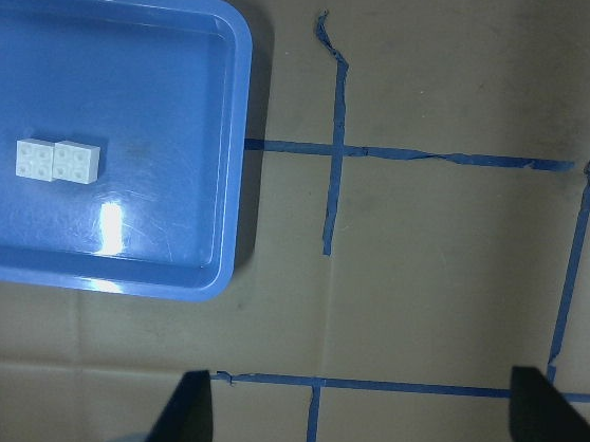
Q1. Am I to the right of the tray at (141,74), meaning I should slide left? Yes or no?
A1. yes

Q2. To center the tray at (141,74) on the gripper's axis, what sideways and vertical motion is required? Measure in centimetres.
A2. left: 17.3 centimetres; up: 14.6 centimetres

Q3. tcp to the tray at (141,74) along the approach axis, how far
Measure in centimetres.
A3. 28.9 centimetres

